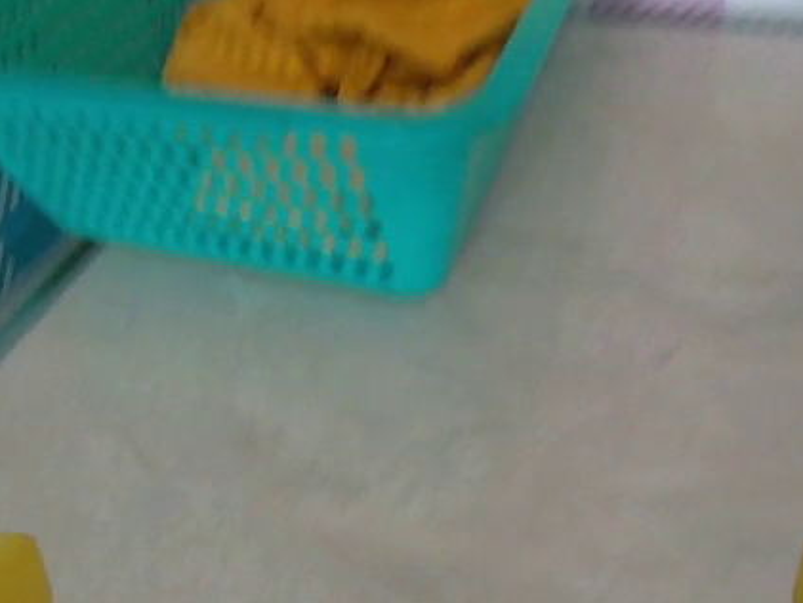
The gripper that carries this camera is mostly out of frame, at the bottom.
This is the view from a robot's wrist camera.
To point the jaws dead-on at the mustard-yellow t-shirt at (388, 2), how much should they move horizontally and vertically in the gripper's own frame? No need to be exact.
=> 1 cm to the left; 4 cm up.
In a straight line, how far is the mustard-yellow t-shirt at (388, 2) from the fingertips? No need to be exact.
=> Approx. 31 cm.
